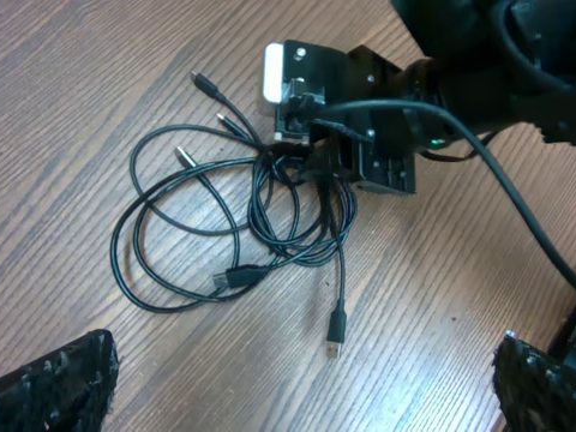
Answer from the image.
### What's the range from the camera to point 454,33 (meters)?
I'd estimate 0.193 m.

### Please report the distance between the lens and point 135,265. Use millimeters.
347 mm.

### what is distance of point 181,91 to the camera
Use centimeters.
It's 37.9 cm away.

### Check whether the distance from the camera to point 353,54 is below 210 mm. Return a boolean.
False

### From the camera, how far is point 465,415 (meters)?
Depth: 0.367 m.

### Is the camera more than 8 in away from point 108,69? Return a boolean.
True

